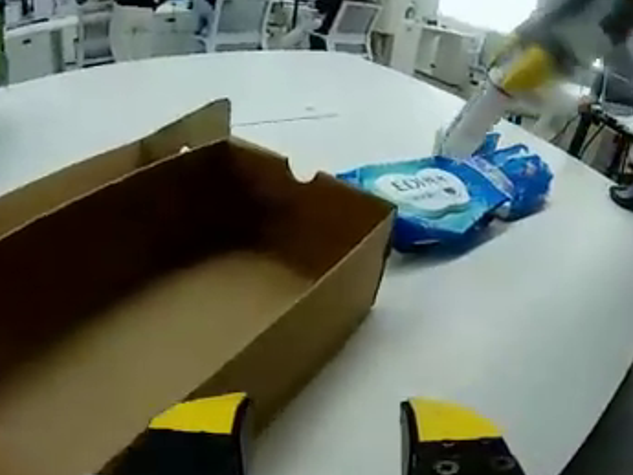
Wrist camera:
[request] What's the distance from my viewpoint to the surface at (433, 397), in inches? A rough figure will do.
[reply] 9 inches
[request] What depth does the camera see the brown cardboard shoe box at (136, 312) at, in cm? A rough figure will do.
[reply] 26 centimeters
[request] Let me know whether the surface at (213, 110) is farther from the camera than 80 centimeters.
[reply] nope
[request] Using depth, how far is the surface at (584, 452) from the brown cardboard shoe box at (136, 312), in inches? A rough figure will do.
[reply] 13 inches
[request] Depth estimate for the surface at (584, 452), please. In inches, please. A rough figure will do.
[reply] 7 inches
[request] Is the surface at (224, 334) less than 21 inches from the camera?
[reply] yep
